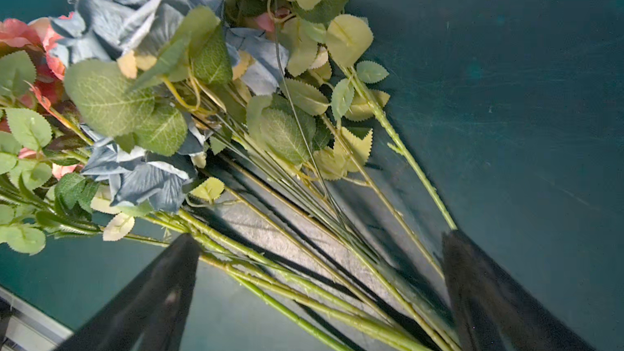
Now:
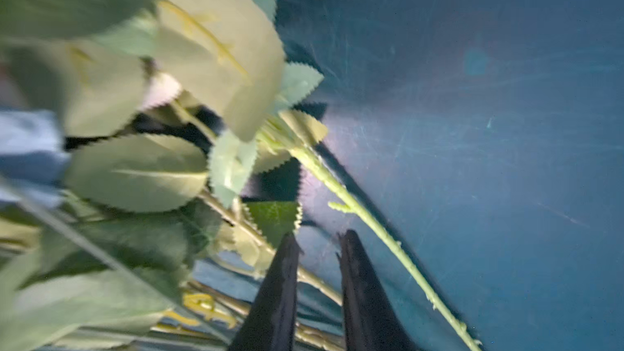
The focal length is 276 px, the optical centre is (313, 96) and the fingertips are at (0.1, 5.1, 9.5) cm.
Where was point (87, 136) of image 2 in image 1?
[290, 73]
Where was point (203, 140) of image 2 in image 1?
[329, 90]
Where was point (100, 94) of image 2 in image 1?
[302, 54]
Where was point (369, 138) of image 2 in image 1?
[412, 110]
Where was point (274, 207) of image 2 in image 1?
[357, 137]
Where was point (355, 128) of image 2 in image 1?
[405, 104]
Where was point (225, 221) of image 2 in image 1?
[330, 138]
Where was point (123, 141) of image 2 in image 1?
[298, 82]
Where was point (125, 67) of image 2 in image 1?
[312, 46]
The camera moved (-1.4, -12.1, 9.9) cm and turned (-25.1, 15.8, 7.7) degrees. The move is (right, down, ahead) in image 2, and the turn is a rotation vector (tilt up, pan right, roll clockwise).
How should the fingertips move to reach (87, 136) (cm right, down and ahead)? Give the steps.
Same point in image 1: (290, 73)
Lens distortion: small
Without the rotation = (290, 73) rotated by (25.1, -15.8, -7.7) degrees = (185, -60)
Disparity in y = -60 − 136 = -196 px
Pixels from centre = -60 − 96 = -156 px
Depth = (focal length × move down − pixels from centre × move ahead) ÷ disparity = (276 × (-12.1) − (-156) × 9.9) ÷ (-196) = (-3339.6 − (-1544.4)) ÷ (-196) = -1795.2 ÷ (-196) = 9.2 cm
Right of the camera = (x − centre x) × depth ÷ focal length = (87 − 313) × 9.2 ÷ 276 = -7.5 cm
Down from the camera = (y − centre y) × depth ÷ focal length = (136 − 96) × 9.2 ÷ 276 = 1.3 cm
Offset = (right, down, depth) − fingertips = (-7.5, 1.3, 9.2) − (0.1, 5.1, 9.5) = (-7.6, -3.8, -0.3) cm
Between the fingers? no
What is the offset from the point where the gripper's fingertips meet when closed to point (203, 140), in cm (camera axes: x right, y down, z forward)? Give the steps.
Same point in image 1: (329, 90)
Lens distortion: small
Without the rotation = (329, 90) rotated by (25.1, -15.8, -7.7) degrees = (238, -40)
Disparity in y = -40 − 140 = -180 px
Pixels from centre = -40 − 96 = -136 px
Depth = (focal length × move down − pixels from centre × move ahead) ÷ disparity = (276 × (-12.1) − (-136) × 9.9) ÷ (-180) = (-3339.6 − (-1346.4)) ÷ (-180) = -1993.2 ÷ (-180) = 11.1 cm
Right of the camera = (x − centre x) × depth ÷ focal length = (203 − 313) × 11.1 ÷ 276 = -4.4 cm
Down from the camera = (y − centre y) × depth ÷ focal length = (140 − 96) × 11.1 ÷ 276 = 1.8 cm
Offset = (right, down, depth) − fingertips = (-4.4, 1.8, 11.1) − (0.1, 5.1, 9.5) = (-4.5, -3.3, 1.6) cm
Between the fingers? no
